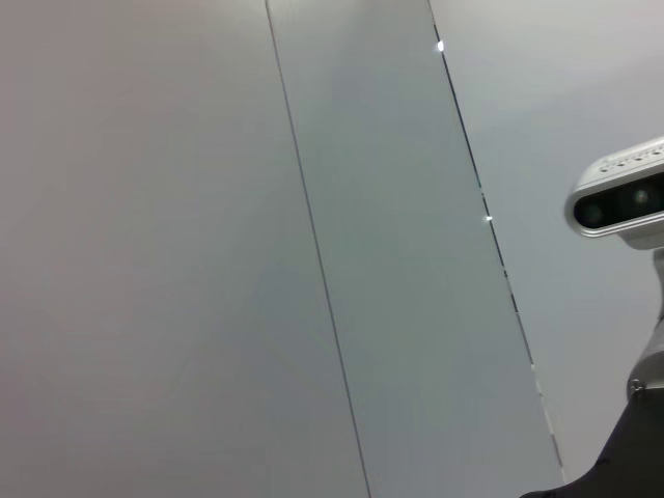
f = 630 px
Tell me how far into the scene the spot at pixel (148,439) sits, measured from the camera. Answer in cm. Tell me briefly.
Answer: Estimated at 42 cm.
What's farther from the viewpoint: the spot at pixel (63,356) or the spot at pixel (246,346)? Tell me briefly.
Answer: Probably the spot at pixel (246,346).
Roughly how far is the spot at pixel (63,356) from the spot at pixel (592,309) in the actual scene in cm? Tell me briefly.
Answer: Estimated: 71 cm.
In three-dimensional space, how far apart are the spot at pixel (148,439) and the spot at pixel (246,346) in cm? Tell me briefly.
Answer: My estimate is 11 cm.
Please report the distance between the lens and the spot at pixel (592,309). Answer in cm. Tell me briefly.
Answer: It's about 87 cm away.
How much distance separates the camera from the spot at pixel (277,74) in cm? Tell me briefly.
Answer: The spot at pixel (277,74) sits about 66 cm away.
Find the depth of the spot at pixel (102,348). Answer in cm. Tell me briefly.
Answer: Close to 41 cm.
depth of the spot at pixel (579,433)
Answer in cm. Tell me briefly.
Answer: It's 87 cm away.
